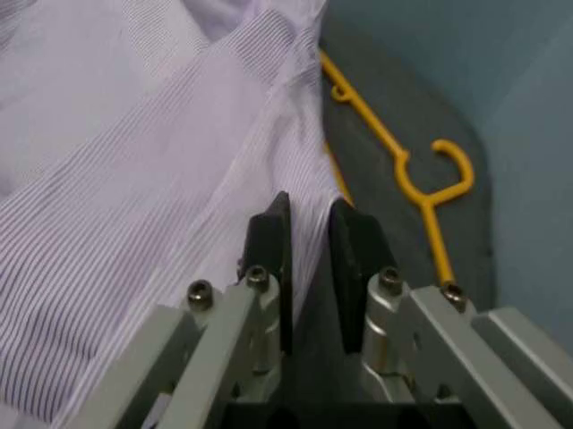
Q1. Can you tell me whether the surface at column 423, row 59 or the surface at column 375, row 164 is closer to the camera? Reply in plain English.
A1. The surface at column 375, row 164 is closer.

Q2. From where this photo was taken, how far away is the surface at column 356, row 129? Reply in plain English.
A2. Around 14.1 inches.

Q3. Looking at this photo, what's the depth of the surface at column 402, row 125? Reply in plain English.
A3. The surface at column 402, row 125 sits about 14.9 inches away.

